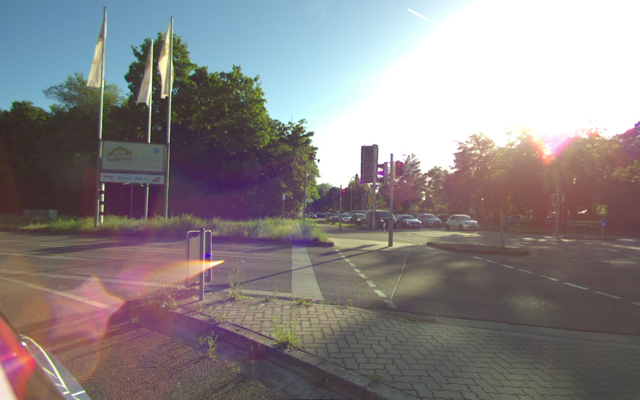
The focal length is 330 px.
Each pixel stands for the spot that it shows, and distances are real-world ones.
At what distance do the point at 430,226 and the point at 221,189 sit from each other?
77.2 feet

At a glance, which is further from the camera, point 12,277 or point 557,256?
point 557,256

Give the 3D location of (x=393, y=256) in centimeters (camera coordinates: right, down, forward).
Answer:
(242, 173, 1027)

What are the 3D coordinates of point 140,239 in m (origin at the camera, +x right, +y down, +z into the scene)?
(-7.80, 1.75, 14.85)

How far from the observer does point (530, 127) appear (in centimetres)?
4838

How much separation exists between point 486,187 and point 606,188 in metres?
35.3

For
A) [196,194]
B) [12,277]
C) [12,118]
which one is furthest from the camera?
[12,118]

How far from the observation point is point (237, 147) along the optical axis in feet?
113

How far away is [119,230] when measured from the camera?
16.1 meters

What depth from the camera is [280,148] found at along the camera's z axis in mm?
44492

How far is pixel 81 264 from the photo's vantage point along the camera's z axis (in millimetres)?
8525

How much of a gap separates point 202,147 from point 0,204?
2775 cm

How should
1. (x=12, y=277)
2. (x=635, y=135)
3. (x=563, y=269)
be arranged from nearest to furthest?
(x=12, y=277), (x=563, y=269), (x=635, y=135)

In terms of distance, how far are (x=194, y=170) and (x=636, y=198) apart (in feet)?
154

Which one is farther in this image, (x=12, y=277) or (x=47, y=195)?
(x=47, y=195)

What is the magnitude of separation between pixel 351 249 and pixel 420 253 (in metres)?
2.32

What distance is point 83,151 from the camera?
39106mm

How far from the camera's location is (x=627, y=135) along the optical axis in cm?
4745

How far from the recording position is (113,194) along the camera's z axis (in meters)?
38.0

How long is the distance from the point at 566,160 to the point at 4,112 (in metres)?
81.5

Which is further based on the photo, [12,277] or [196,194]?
[196,194]

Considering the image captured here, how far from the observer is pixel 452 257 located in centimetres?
1003

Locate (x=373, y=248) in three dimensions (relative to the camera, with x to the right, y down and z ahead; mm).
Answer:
(2123, 1766, 12094)
